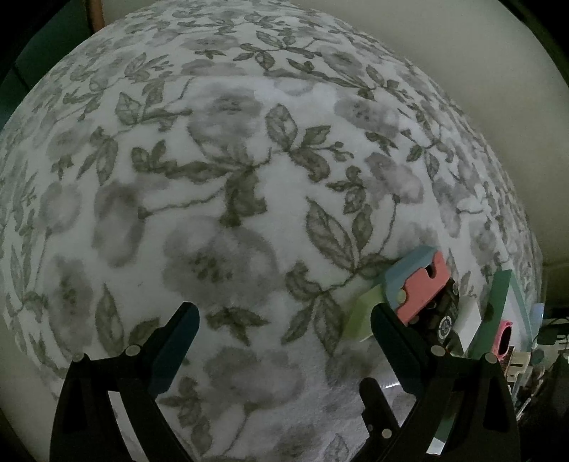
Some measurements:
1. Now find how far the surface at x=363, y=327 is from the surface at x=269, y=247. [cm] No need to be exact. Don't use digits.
Eight centimetres.
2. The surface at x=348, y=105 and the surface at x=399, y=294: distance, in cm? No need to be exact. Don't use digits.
Seventeen centimetres.
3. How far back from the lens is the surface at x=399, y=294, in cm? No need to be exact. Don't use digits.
Thirteen centimetres.
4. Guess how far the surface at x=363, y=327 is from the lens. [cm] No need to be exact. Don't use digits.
Thirteen centimetres.
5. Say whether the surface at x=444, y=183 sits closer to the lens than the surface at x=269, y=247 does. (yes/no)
No.
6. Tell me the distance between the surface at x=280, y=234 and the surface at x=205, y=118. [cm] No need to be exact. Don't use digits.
Eleven centimetres.
